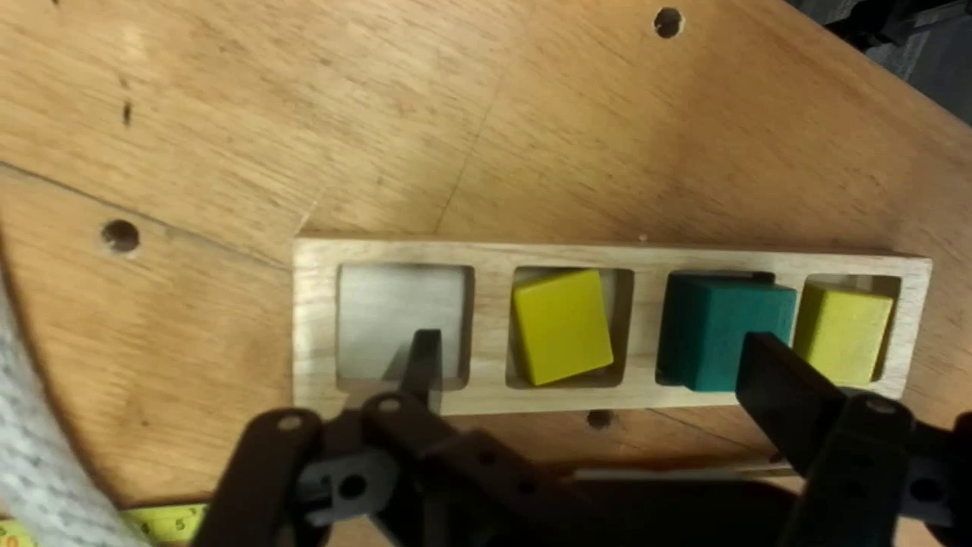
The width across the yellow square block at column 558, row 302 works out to 3 centimetres.
